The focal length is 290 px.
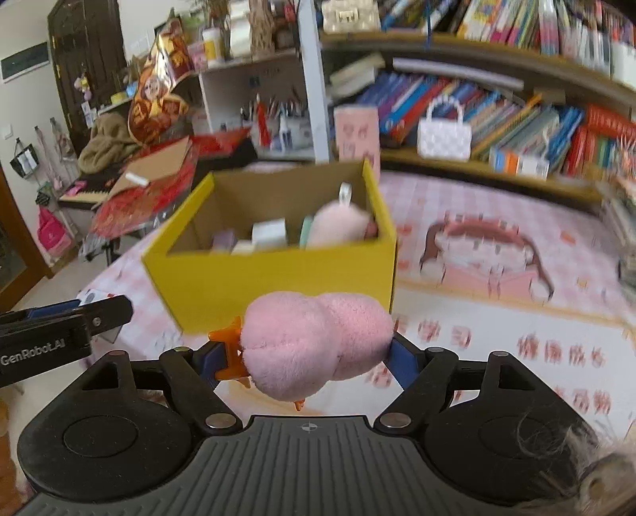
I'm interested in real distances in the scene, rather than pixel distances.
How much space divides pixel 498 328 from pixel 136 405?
1.120 feet

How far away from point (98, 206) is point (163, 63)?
19.60 inches

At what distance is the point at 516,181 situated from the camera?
523 millimetres

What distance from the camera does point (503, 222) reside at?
0.440 m

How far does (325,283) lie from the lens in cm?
25.8

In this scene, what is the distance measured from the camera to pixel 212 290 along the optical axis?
0.891 ft

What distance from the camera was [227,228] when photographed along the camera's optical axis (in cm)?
46.7

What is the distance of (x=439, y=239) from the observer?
0.420m

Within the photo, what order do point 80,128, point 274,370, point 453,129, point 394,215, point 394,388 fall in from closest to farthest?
point 274,370 → point 394,388 → point 394,215 → point 453,129 → point 80,128

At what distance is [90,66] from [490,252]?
7.230ft

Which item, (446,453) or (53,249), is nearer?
(446,453)

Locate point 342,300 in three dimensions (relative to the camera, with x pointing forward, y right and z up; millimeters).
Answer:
(118, 14, -15)

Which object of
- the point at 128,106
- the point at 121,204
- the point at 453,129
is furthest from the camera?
the point at 128,106

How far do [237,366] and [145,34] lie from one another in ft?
5.173

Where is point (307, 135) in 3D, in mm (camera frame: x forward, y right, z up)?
(817, -2, 377)

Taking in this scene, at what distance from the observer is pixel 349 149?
538 millimetres

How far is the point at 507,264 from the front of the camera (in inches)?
14.02

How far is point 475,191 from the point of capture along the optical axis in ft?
1.777

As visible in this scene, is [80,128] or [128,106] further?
[80,128]

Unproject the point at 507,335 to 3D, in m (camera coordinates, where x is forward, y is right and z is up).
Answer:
(0.268, 0.222, -0.080)

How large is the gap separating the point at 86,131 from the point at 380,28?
2162 mm

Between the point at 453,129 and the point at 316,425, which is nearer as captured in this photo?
the point at 316,425

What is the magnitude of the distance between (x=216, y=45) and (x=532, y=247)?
933 mm
